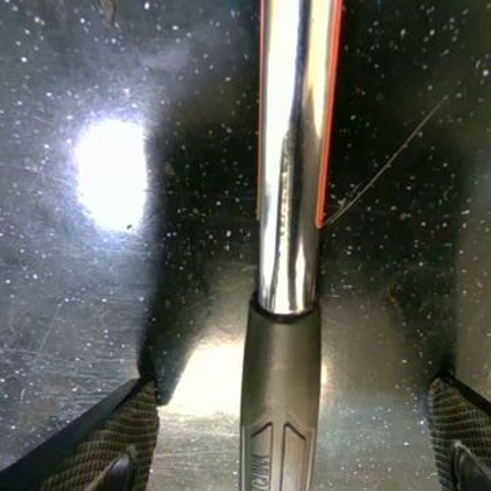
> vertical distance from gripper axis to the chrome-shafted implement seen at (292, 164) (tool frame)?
5.3 cm up
